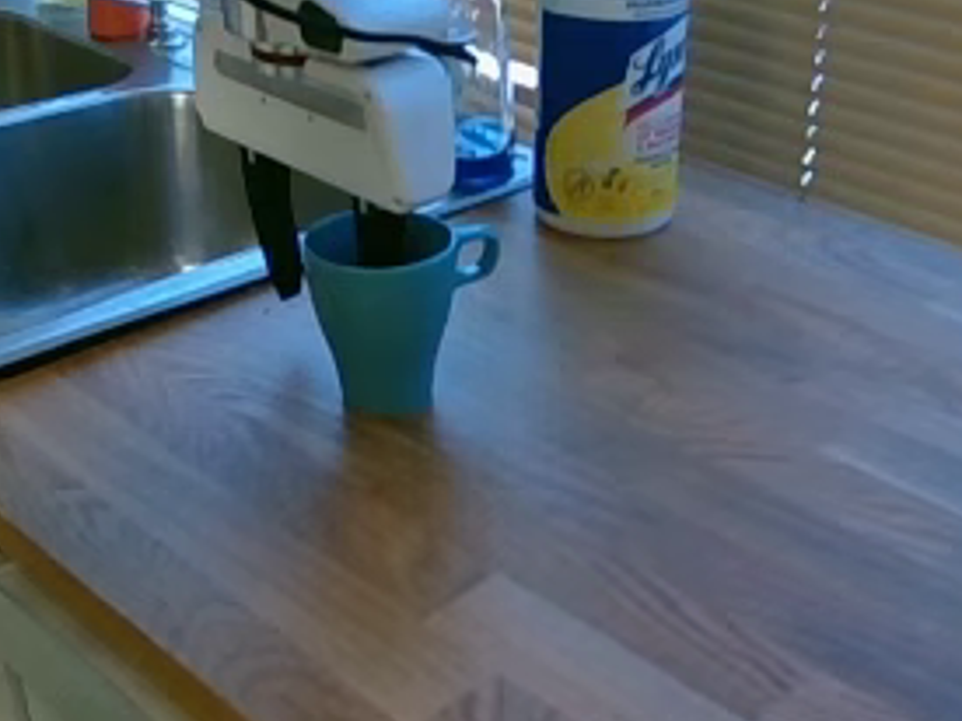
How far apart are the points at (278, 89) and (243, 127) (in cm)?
4.7
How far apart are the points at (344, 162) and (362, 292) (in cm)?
7.9
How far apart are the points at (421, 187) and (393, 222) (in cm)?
5.4
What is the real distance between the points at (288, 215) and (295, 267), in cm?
3.5
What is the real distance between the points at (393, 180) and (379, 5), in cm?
8.5
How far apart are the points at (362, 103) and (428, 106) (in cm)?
3.6
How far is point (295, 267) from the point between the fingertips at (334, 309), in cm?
4.3
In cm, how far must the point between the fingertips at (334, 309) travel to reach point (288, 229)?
5.7
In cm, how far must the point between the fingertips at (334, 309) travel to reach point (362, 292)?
5.7
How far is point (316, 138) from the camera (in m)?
0.73
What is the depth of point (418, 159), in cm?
69.2
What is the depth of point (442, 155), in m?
0.70
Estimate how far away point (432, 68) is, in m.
0.69
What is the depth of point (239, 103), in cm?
78.2
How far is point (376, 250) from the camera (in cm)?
75.1
